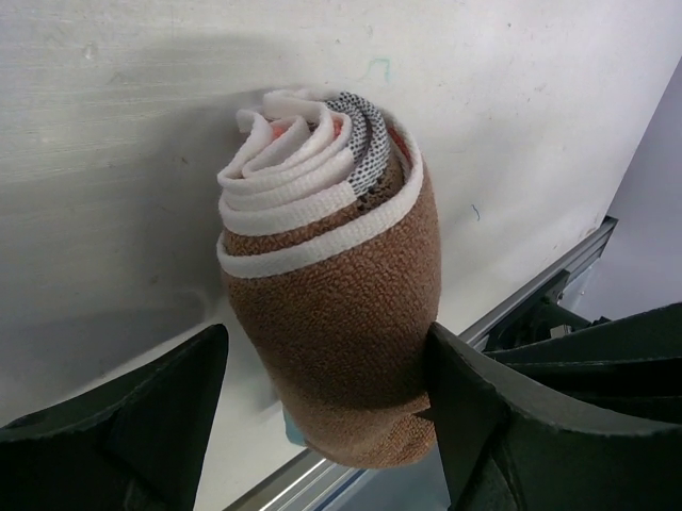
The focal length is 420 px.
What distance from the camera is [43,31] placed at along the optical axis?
88 millimetres

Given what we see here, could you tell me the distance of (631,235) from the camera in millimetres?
674

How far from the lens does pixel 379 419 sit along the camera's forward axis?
13.3 centimetres

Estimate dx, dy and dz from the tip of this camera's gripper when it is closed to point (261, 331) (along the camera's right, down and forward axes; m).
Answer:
(-0.015, -0.005, -0.035)

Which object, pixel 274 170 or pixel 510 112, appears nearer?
pixel 274 170

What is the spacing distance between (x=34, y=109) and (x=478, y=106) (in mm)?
201

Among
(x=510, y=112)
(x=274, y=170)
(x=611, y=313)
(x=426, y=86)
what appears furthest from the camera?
(x=611, y=313)

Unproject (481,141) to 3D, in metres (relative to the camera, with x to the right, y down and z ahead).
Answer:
(0.079, -0.070, 0.245)

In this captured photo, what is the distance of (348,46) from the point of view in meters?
0.146

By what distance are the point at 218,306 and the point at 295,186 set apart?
0.257 feet

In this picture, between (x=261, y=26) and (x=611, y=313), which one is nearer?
(x=261, y=26)

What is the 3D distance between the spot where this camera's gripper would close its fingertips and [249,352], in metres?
0.053

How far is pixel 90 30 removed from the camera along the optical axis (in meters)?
0.093

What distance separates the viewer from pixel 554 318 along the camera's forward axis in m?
0.479

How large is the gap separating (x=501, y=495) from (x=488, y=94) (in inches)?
8.17

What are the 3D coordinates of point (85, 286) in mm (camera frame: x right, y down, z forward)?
(-76, 8, 119)

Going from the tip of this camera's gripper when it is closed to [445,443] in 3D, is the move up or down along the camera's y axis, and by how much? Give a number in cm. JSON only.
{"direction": "down", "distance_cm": 2.8}

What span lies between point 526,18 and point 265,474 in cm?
29.6

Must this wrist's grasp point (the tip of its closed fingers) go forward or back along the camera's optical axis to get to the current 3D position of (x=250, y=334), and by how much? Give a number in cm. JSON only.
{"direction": "back", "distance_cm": 3.1}

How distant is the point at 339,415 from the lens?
0.419 ft

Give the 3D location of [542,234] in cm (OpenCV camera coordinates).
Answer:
(20.2, -2.5, 42.7)

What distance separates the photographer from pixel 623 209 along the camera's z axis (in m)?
0.665

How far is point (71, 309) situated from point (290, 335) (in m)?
0.065

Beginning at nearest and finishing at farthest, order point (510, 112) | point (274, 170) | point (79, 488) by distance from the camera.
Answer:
point (79, 488)
point (274, 170)
point (510, 112)

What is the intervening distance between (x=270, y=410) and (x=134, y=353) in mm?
95

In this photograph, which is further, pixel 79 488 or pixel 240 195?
pixel 240 195

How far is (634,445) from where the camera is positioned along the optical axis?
0.044m
